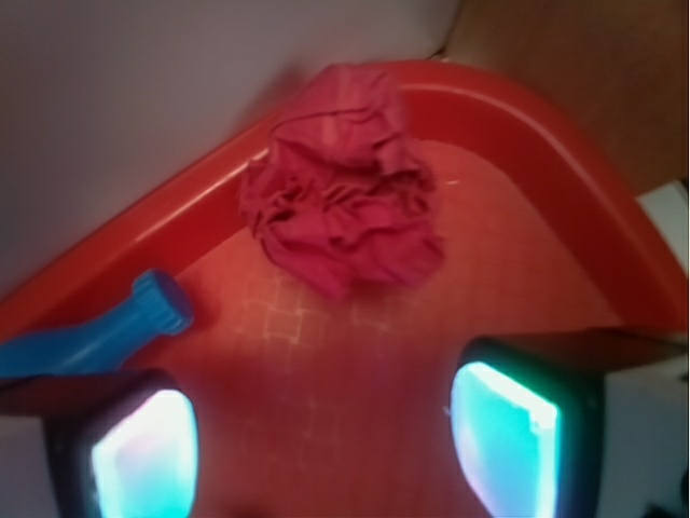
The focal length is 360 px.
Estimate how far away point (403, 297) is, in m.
0.10
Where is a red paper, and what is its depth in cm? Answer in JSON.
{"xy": [336, 216], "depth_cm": 6.9}
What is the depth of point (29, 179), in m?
0.07
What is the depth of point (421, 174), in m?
0.08
